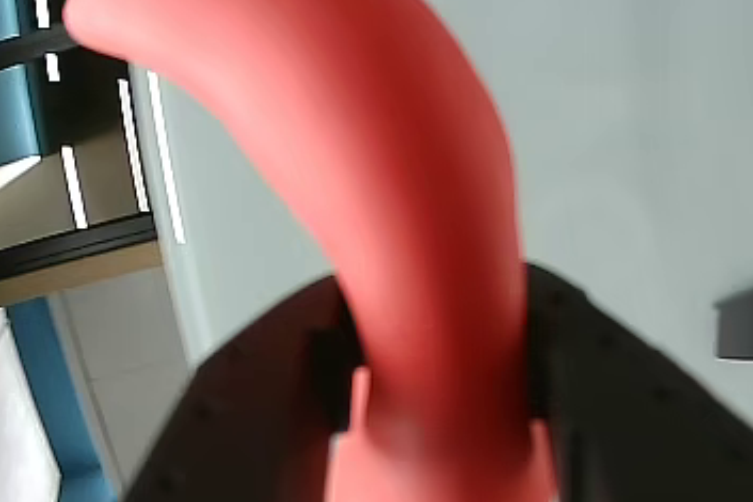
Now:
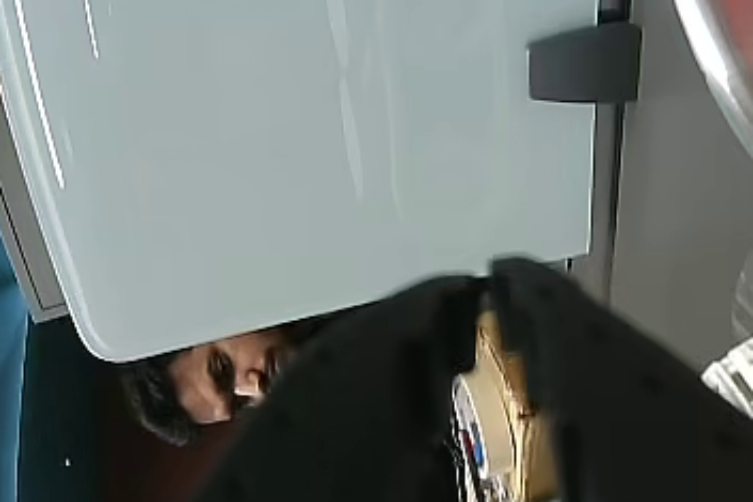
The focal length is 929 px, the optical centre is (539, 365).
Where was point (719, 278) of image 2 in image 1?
out of view
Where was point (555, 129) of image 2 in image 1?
[735, 384]
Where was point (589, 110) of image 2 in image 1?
out of view
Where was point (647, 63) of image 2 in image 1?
out of view
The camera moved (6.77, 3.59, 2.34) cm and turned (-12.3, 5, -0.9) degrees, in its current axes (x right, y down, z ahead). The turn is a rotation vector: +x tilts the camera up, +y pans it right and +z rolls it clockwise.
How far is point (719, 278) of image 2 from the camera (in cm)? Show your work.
In image 1: out of view, so can't triangulate
Depth by eye ≈ 51.6 cm
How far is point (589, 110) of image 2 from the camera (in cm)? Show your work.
In image 1: out of view, so can't triangulate
Depth by eye ≈ 57.6 cm
